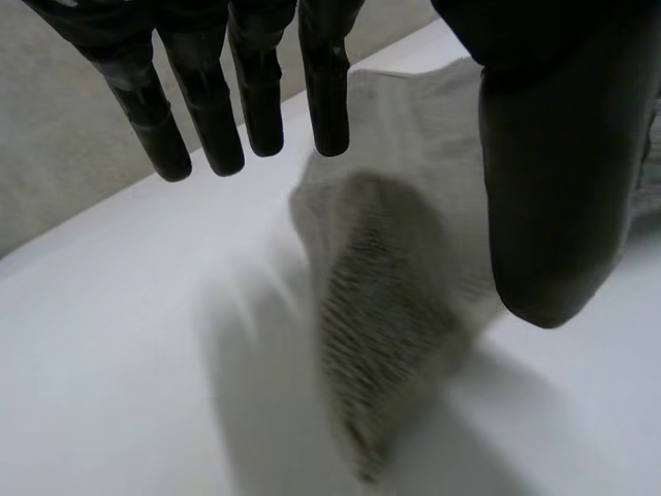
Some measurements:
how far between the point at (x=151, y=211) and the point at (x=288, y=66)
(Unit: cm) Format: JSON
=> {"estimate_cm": 36.3}
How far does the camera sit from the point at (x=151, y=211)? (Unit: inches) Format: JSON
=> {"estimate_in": 17.2}
